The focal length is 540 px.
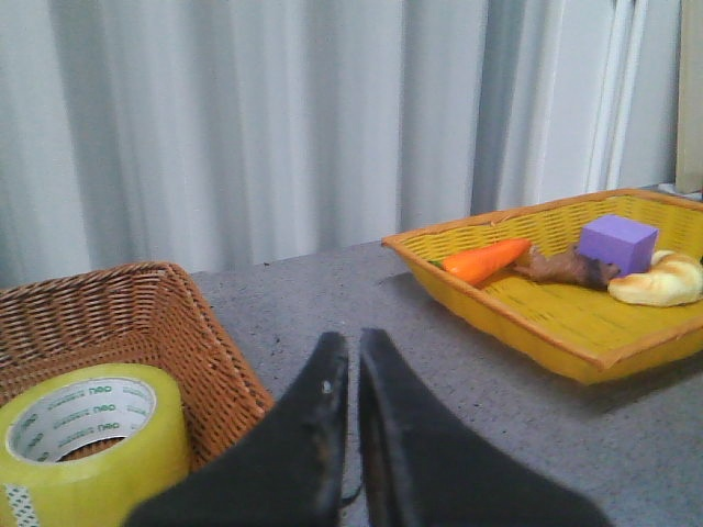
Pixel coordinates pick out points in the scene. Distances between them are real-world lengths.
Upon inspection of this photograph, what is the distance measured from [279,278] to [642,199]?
18.80 inches

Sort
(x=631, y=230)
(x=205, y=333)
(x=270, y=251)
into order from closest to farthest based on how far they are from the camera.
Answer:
1. (x=205, y=333)
2. (x=631, y=230)
3. (x=270, y=251)

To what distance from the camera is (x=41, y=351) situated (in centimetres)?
46.5

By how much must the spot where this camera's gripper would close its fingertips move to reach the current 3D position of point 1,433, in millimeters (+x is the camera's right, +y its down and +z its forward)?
(-194, 73, 187)

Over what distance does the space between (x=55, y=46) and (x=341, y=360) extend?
57.0cm

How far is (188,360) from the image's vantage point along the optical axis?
0.416 meters

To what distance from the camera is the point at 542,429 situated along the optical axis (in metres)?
0.398

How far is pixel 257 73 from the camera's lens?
67.2 centimetres

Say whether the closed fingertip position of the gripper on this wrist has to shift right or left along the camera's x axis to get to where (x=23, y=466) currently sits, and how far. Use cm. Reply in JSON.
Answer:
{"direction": "left", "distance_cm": 17.0}

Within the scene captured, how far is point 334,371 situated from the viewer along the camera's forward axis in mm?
92

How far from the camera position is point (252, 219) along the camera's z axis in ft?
2.387

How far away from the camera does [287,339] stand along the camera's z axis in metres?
0.511

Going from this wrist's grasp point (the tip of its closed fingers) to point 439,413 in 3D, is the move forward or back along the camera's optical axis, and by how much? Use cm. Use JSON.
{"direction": "back", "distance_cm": 3.8}

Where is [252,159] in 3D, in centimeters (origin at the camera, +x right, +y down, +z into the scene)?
(-13.0, -10.7, 70.4)

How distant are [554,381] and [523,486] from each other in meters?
0.430

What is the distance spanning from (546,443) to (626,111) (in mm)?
702

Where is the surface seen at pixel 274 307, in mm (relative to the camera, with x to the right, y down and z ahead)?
(-83, 70, 571)

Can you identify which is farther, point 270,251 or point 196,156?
point 270,251

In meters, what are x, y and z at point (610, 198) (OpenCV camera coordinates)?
(0.338, -0.057, 0.715)

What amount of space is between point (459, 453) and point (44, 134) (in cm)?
61.6

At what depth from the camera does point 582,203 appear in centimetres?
69.8

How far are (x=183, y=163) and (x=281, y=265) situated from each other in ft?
0.551

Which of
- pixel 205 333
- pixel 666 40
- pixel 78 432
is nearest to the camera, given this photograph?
pixel 78 432

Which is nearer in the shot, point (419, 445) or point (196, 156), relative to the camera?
point (419, 445)

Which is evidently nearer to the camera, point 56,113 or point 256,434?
point 256,434

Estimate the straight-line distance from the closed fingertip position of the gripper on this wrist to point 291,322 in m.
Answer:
0.435

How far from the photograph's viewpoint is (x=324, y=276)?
64.6 centimetres
